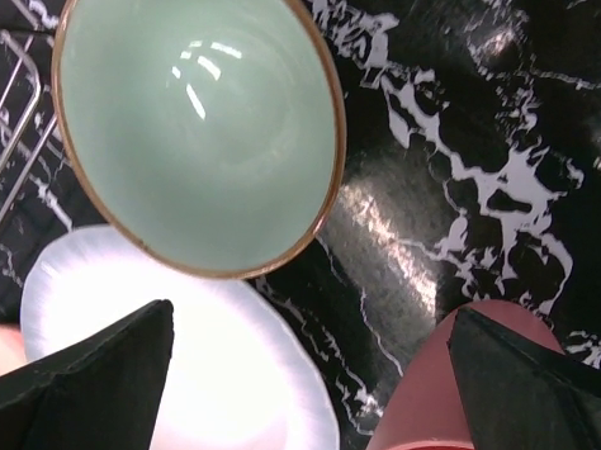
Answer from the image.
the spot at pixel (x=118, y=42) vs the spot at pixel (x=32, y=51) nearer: the spot at pixel (x=118, y=42)
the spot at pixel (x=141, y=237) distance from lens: 20.9 cm
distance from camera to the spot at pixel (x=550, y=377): 8.8 cm
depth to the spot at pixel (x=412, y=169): 21.6 cm
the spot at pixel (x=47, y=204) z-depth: 31.6 cm
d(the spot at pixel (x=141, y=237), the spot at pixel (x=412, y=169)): 11.9 cm
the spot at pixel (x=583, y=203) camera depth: 19.4 cm
